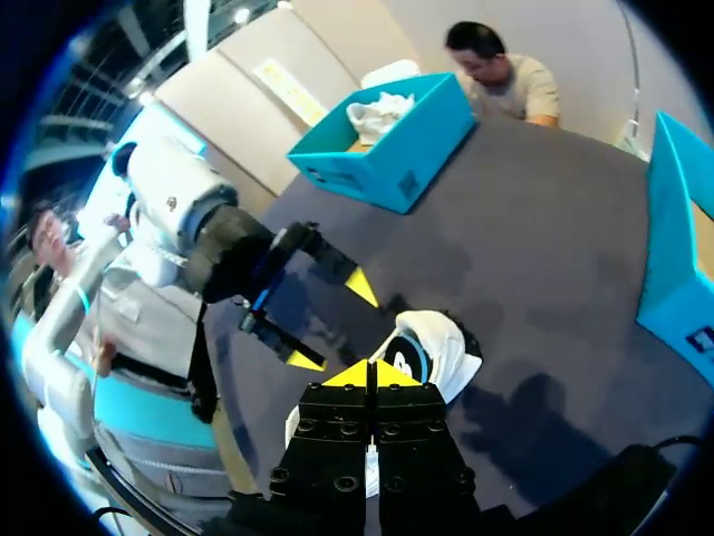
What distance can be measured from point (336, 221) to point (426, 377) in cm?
40.9

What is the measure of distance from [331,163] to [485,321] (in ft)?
1.21

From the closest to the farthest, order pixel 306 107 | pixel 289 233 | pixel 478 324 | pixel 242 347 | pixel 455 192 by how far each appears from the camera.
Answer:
1. pixel 289 233
2. pixel 478 324
3. pixel 455 192
4. pixel 242 347
5. pixel 306 107

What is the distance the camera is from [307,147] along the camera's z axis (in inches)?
22.53

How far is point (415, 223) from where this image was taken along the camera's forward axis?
1.271 ft

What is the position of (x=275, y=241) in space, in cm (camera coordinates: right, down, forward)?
(-9.1, -3.0, 20.4)

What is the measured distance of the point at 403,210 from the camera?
40.4 cm

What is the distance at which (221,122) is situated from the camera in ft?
3.98

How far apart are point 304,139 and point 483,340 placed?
0.63 meters

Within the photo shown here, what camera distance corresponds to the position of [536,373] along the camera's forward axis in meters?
0.20

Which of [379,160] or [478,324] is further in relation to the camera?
[379,160]

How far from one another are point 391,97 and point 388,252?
0.39 metres

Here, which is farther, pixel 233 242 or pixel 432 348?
pixel 432 348

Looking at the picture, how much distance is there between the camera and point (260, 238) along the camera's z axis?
182mm

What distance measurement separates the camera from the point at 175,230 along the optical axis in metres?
0.17

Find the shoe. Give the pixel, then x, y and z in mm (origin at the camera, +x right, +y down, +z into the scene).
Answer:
(432,345), at (48, 58, 182)

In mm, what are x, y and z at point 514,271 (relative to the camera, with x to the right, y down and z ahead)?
(184, -3, 265)

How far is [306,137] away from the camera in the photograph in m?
0.56
